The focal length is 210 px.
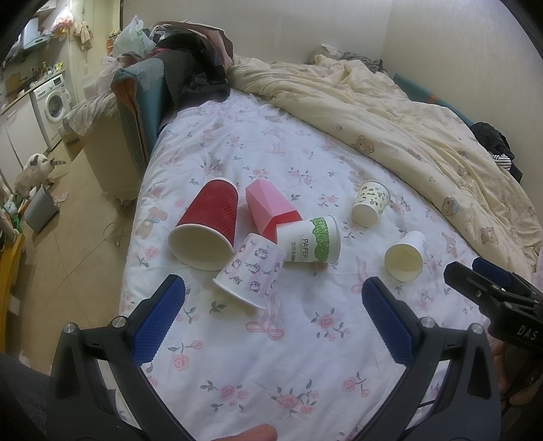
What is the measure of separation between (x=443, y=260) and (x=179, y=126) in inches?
27.93

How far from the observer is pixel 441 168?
491 mm

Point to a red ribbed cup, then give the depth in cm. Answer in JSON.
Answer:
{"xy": [207, 224], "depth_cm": 23.4}

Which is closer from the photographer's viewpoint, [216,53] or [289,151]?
[289,151]

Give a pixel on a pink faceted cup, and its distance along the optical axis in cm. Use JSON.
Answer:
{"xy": [268, 207], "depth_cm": 29.3}

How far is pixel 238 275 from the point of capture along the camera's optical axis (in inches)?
8.39

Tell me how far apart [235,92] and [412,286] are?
2.993 ft

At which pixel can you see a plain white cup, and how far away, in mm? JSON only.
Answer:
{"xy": [406, 256], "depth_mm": 285}

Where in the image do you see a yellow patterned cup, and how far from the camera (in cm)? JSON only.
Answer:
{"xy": [370, 204], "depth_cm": 34.4}

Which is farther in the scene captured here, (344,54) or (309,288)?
(344,54)

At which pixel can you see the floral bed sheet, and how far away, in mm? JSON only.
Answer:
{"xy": [288, 356], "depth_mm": 214}

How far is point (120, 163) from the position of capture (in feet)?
2.09

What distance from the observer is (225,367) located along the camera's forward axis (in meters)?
0.19

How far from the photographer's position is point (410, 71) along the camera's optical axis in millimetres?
1015

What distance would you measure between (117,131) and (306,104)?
0.64m

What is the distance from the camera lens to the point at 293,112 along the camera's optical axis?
0.64 m

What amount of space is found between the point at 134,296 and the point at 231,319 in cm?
13.1

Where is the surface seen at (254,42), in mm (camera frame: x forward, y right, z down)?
(1093, -132, -1247)

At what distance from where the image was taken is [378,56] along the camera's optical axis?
119.2 cm

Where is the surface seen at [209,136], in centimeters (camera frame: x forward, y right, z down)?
(47.9, -15.9, -20.3)

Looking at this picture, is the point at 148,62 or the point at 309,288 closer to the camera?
the point at 309,288

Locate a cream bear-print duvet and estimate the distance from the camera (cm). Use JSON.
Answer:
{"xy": [390, 112], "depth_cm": 71.9}

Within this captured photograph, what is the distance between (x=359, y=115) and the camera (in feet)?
1.76
